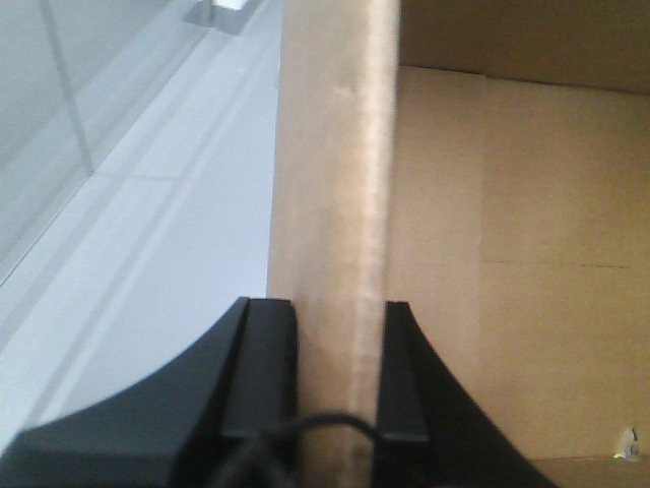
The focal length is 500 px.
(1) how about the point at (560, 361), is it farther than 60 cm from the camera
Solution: no
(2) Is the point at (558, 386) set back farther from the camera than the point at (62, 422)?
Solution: yes
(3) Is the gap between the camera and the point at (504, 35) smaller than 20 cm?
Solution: no
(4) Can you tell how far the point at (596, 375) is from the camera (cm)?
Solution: around 34 cm
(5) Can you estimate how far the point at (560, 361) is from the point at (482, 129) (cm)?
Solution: around 17 cm
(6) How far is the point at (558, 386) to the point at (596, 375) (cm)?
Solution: around 3 cm
